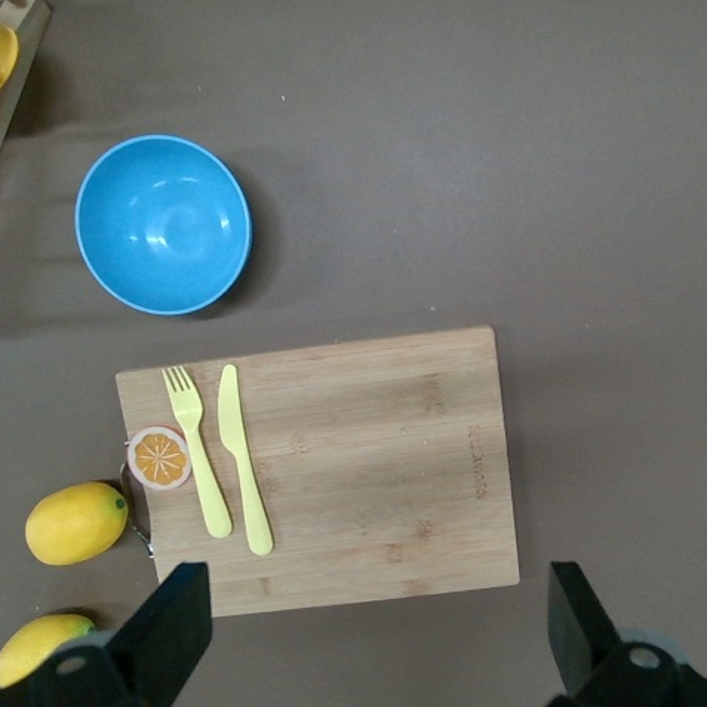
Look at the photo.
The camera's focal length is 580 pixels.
the knife @ (228, 395) fingertip range:
14.4 in.
required lateral move for the orange slice @ (160, 463):
Left.
TCP lateral offset to the wooden cutting board @ (377, 436):
1.0 in left.
axial distance tip to the orange slice @ (160, 463):
13.2 in.
